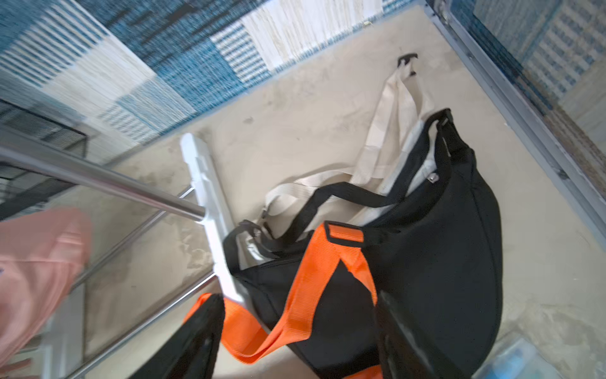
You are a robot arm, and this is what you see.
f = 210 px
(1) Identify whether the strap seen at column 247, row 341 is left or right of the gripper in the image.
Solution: left
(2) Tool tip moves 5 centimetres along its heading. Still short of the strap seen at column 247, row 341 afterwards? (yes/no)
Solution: yes
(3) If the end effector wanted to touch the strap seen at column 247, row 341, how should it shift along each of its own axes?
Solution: 6.5 centimetres to the left, 18.5 centimetres down, 9.1 centimetres forward
